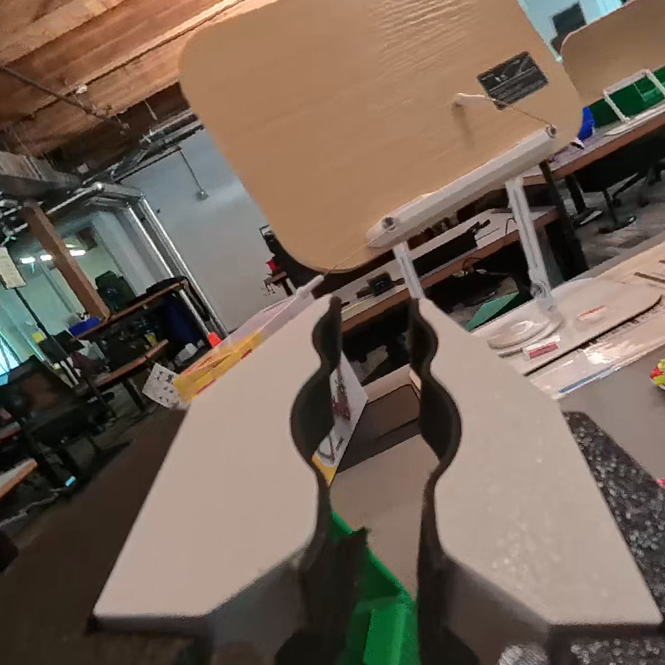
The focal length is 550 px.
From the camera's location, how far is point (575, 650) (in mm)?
57

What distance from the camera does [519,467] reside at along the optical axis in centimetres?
8.1

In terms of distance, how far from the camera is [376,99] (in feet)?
1.629

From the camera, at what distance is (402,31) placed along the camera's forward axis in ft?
1.698

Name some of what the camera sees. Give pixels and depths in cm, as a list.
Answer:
- wooden board stand (378, 128): 49.0 cm

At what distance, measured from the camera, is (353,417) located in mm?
555

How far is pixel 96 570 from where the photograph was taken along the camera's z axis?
0.070 m
